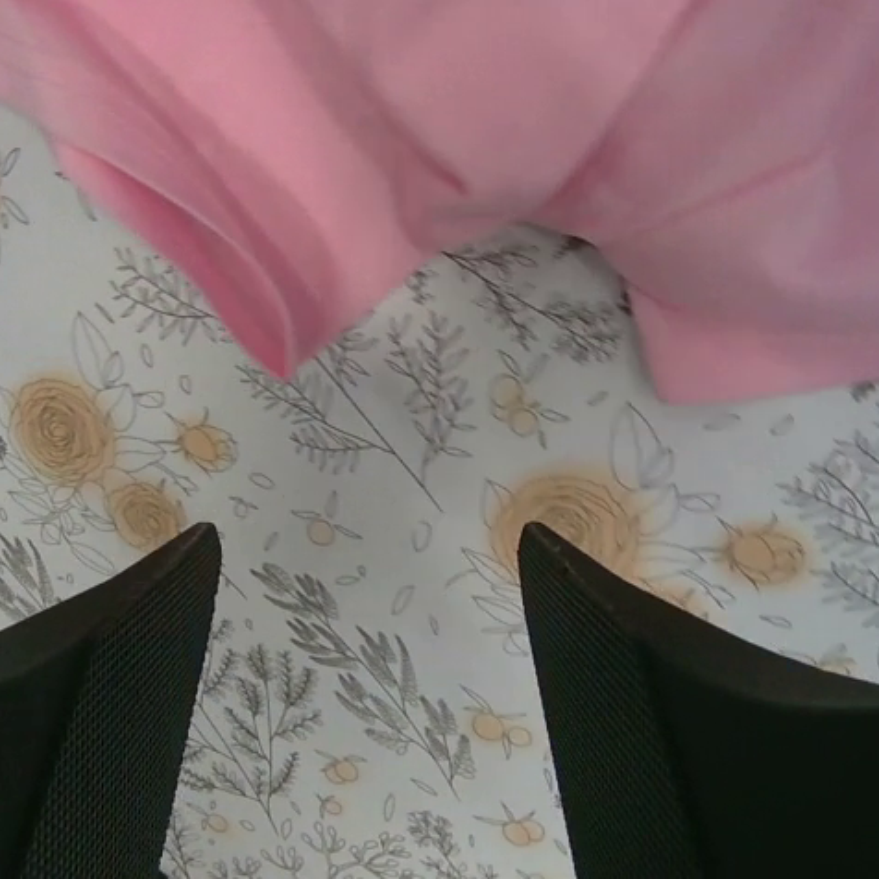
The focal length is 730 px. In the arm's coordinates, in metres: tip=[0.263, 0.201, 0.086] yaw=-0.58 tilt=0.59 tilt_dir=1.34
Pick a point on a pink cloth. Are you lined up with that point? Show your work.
Pink cloth: at (756, 150)
Where the gripper would land: (426, 432)
Error right in the picture ≈ 0.074 m
Error up in the picture ≈ 0.076 m
Picture right, in the arm's axes = (cos(yaw), sin(yaw)) = (cos(-0.58), sin(-0.58)) = (0.836, -0.548)
Picture up, in the arm's axes = (-sin(yaw), cos(yaw)) = (0.548, 0.836)
Move = error right * picture right + error up * picture up = 0.074 * (0.836, -0.548) + 0.076 * (0.548, 0.836) = (0.104, 0.023) m
New position = tip + move = (0.263, 0.201) + (0.104, 0.023) = (0.367, 0.224) m
Distance to move = sqrt(0.104^2 + 0.023^2) = 0.107 m
Lined up (within 0.02 m)? 0.107 >= 0.02, so no
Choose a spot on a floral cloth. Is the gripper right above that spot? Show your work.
Floral cloth: at (26, 403)
Where the gripper would land: (426, 432)
Error right in the picture ≈ -0.140 m
Error up in the picture ≈ -0.001 m
Picture right, in the arm's axes = (cos(yaw), sin(yaw)) = (cos(-0.58), sin(-0.58)) = (0.836, -0.548)
Picture up, in the arm's axes = (-sin(yaw), cos(yaw)) = (0.548, 0.836)
Move = error right * picture right + error up * picture up = -0.140 * (0.836, -0.548) + (-0.001) * (0.548, 0.836) = (-0.118, 0.076) m
New position = tip + move = (0.263, 0.201) + (-0.118, 0.076) = (0.145, 0.277) m
Distance to move = sqrt((-0.118)^2 + 0.076^2) = 0.140 m
Lined up (within 0.02 m)? 0.140 >= 0.02, so no
